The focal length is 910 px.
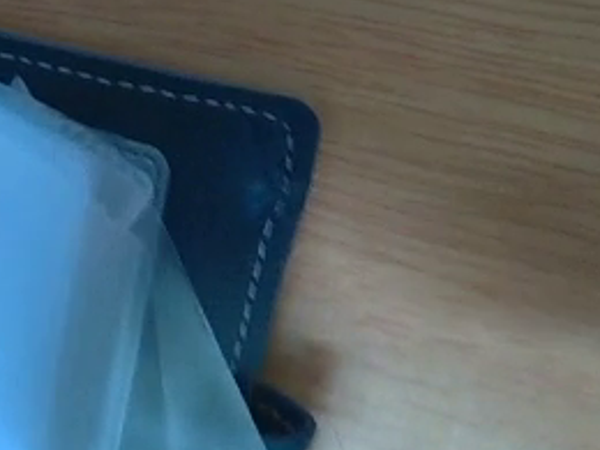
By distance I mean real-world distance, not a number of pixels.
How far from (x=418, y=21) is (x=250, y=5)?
0.021m

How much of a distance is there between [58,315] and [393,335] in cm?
4.8

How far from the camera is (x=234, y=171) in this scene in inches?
4.88

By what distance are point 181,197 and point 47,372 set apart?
0.034 m

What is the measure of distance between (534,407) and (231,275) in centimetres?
4.4

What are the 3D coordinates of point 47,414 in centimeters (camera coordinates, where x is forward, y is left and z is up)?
(10.4, 3.0, -2.3)

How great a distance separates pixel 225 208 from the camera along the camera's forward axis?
0.125m

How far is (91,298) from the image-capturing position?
10.1 cm

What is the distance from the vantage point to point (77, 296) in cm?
10.0

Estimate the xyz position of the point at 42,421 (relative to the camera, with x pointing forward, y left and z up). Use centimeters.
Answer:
(10.5, 3.1, -2.4)

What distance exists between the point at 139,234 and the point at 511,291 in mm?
50

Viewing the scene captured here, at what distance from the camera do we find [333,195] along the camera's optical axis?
12.5 centimetres

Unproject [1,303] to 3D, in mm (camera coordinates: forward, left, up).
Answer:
(105, 36, -9)

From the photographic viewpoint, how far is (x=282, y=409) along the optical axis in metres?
0.130

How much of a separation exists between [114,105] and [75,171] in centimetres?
3.0

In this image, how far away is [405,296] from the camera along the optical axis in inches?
4.96

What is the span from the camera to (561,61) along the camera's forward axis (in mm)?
116

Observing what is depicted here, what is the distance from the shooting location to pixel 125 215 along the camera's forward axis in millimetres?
100
